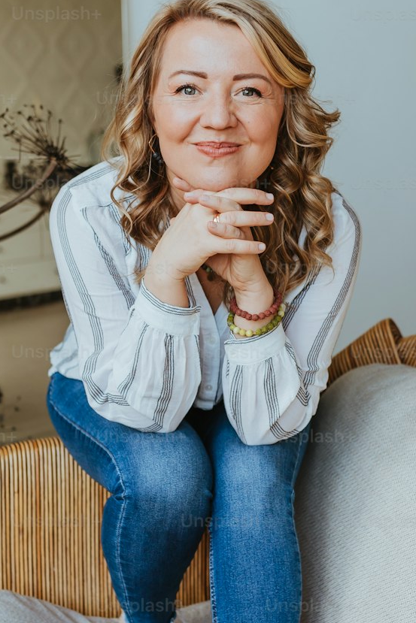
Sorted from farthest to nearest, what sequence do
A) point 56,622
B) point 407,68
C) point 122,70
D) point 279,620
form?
1. point 407,68
2. point 122,70
3. point 56,622
4. point 279,620

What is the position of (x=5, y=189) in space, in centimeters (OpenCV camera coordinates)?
(-48, -29, 218)

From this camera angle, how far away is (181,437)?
125cm

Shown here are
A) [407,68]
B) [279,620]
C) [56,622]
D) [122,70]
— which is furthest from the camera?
[407,68]

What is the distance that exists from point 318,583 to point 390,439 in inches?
9.1

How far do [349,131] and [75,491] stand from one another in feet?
5.65

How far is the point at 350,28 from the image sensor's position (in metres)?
2.75

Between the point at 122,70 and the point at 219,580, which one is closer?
the point at 219,580

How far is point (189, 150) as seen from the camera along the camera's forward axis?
121cm

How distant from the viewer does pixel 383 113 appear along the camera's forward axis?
9.60 ft

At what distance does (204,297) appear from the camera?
1.32 m

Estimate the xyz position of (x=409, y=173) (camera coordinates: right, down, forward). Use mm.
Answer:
(652, -443, 3054)

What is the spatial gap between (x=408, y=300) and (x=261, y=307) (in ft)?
6.80

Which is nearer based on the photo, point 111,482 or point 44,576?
point 111,482

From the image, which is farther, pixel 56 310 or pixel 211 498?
pixel 56 310

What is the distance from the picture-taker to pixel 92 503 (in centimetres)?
148

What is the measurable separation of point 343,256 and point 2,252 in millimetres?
1142

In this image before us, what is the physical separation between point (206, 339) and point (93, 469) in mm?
247

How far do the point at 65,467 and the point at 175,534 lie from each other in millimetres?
316

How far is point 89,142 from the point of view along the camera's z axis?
2.21 m

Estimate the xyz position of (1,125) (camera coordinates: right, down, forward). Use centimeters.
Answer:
(-47, -42, 213)

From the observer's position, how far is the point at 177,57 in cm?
120

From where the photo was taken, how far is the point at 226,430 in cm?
129
